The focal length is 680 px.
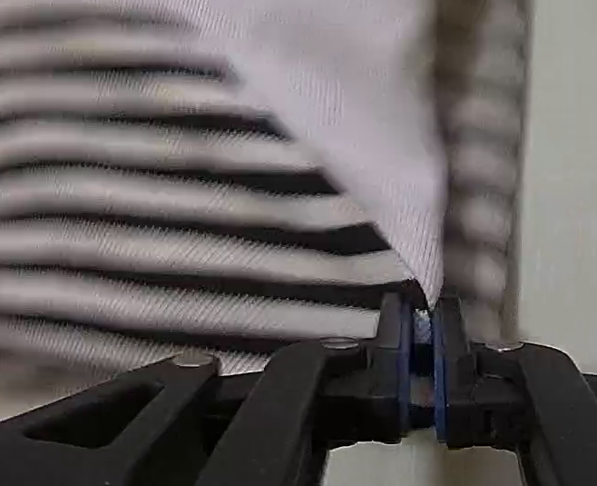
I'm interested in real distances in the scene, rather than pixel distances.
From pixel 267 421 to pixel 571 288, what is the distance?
0.466 feet

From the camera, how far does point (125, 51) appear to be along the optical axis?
18.8cm

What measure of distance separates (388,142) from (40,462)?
0.121 m

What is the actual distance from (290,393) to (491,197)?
129 mm

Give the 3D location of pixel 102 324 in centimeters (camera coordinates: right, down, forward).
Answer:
(-5.2, 2.2, 17.4)

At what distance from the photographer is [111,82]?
7.35 inches

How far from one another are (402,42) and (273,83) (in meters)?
0.035

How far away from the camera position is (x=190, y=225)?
16.6 cm

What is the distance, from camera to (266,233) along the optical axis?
0.532 feet

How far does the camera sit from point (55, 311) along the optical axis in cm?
17.9

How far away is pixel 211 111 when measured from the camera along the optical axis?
17.6 centimetres

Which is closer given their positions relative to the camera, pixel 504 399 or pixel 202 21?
pixel 504 399

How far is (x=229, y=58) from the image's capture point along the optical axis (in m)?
0.179

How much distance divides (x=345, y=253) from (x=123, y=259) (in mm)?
57

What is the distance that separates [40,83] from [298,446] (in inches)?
6.36

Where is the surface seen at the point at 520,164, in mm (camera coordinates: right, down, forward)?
(71, -25, 209)

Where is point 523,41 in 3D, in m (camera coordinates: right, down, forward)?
(0.076, -0.069, 0.216)

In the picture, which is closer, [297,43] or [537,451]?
[537,451]

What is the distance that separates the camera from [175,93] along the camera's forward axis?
0.592 ft

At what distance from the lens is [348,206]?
0.532 feet
